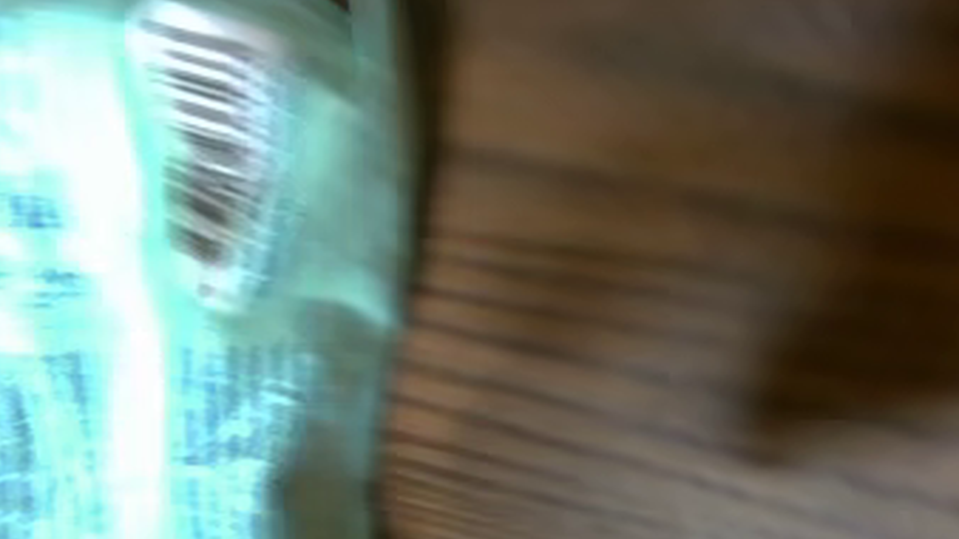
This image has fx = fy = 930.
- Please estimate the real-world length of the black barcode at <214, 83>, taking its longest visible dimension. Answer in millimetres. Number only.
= 22
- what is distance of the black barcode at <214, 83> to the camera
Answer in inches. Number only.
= 3.5
